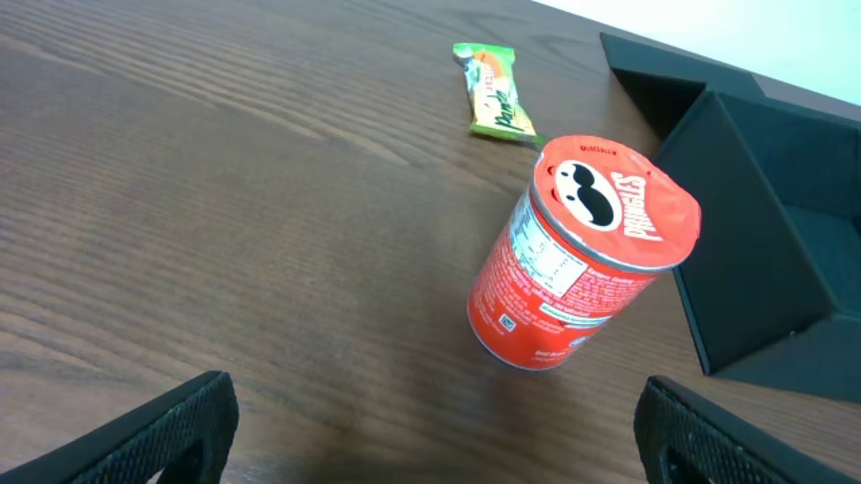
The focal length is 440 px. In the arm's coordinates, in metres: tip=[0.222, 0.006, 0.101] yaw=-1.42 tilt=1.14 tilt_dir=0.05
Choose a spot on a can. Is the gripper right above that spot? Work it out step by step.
Can: pixel (602, 227)
Where the gripper would land: below the picture
Error right in the picture ≈ 0.068 m
Error up in the picture ≈ 0.074 m
Picture right, in the arm's axes = (cos(yaw), sin(yaw)) = (cos(-1.42), sin(-1.42)) = (0.150, -0.989)
Picture up, in the arm's axes = (-sin(yaw), cos(yaw)) = (0.989, 0.150)
Move = error right × picture right + error up × picture up = 0.068 × (0.150, -0.989) + 0.074 × (0.989, 0.150) = (0.083, -0.056) m
Goal = tip + move = (0.222, 0.006) + (0.083, -0.056) = (0.305, -0.050) m
Length of the move = √(0.083² + (-0.056)²) = 0.100 m
Lined up (within 0.02 m)? 0.100 ≥ 0.02, so no
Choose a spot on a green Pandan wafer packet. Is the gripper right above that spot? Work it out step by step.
Green Pandan wafer packet: pixel (501, 120)
Where the gripper would land: below the picture
Error right in the picture ≈ 0.071 m
Error up in the picture ≈ 0.244 m
Picture right, in the arm's axes = (cos(yaw), sin(yaw)) = (cos(-1.42), sin(-1.42)) = (0.150, -0.989)
Picture up, in the arm's axes = (-sin(yaw), cos(yaw)) = (0.989, 0.150)
Move = error right × picture right + error up × picture up = 0.071 × (0.150, -0.989) + 0.244 × (0.989, 0.150) = (0.252, -0.034) m
Goal = tip + move = (0.222, 0.006) + (0.252, -0.034) = (0.474, -0.028) m
Length of the move = √(0.252² + (-0.034)²) = 0.254 m
Lined up (within 0.02 m)? 0.254 ≥ 0.02, so no
